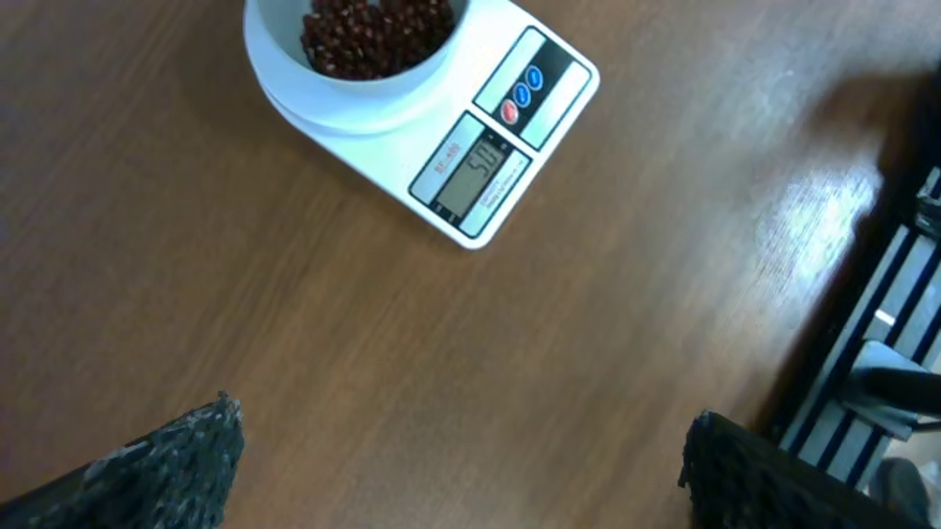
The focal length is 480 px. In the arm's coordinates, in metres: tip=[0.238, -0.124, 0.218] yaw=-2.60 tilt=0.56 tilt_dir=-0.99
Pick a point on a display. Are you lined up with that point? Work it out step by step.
Display: pixel (481, 162)
Going straight down, the gripper lands at: (477, 350)
Offset right in the picture ~ 0.003 m
Offset up in the picture ~ 0.125 m
Picture right, in the arm's axes = (cos(yaw), sin(yaw)) = (cos(-2.60), sin(-2.60)) = (-0.857, -0.516)
Picture up, in the arm's axes = (-sin(yaw), cos(yaw)) = (0.516, -0.857)
Move = offset right * picture right + offset up * picture up = 0.003 * (-0.857, -0.516) + 0.125 * (0.516, -0.857) = (0.062, -0.109) m
Goal = tip + move = (0.238, -0.124) + (0.062, -0.109) = (0.300, -0.233) m
Length of the move = sqrt(0.062**2 + (-0.109)**2) = 0.125 m
Lined up (within 0.02 m)? 0.125 >= 0.02, so no
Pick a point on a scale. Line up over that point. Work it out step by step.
Scale: pixel (449, 140)
Going straight down, the gripper lands at: (477, 350)
Offset right in the picture ~ -0.019 m
Offset up in the picture ~ 0.137 m
Picture right, in the arm's axes = (cos(yaw), sin(yaw)) = (cos(-2.60), sin(-2.60)) = (-0.857, -0.516)
Picture up, in the arm's axes = (-sin(yaw), cos(yaw)) = (0.516, -0.857)
Move = offset right * picture right + offset up * picture up = -0.019 * (-0.857, -0.516) + 0.137 * (0.516, -0.857) = (0.087, -0.108) m
Goal = tip + move = (0.238, -0.124) + (0.087, -0.108) = (0.325, -0.232) m
Length of the move = sqrt(0.087**2 + (-0.108)**2) = 0.139 m
Lined up to begin with (within 0.02 m)? 0.139 >= 0.02, so no
